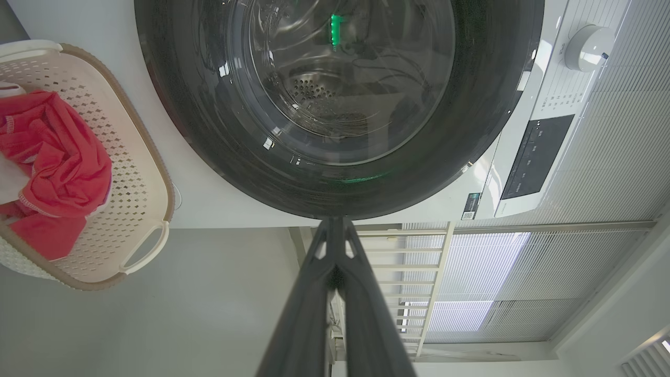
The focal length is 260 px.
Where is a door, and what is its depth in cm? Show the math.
Position in the image: (470, 131)
Opposite edges: (168, 109), (511, 109)
Span in pixels = 511 − 168 = 343 px
True span ≈ 48.7 cm
Distance = focal length × true span ÷ span in pixels = 260 × 48.7 ÷ 343 = 36.9 cm
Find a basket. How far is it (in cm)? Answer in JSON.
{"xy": [152, 173], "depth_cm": 46.1}
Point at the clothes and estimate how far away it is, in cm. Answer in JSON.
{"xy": [58, 167], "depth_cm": 30.0}
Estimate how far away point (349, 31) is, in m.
0.37
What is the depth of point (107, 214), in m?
0.46
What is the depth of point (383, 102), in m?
0.41
